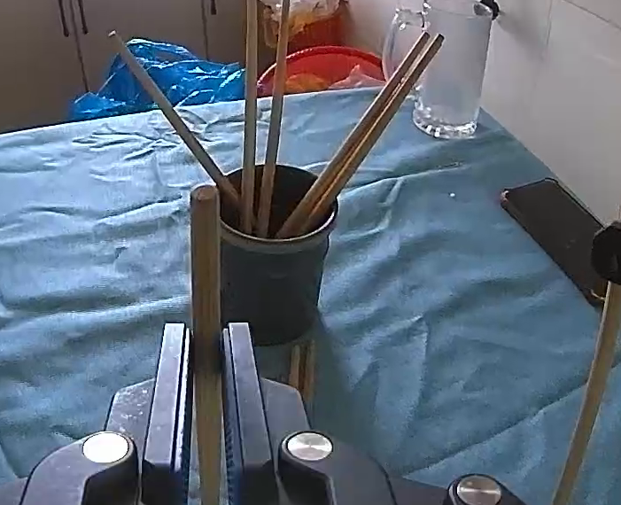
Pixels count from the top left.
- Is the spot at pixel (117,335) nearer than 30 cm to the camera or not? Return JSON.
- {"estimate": false}
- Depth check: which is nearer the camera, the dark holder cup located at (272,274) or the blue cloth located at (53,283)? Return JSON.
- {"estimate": "dark holder cup"}
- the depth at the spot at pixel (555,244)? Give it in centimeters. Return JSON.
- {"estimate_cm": 47.7}
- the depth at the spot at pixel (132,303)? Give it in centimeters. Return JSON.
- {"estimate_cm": 40.2}
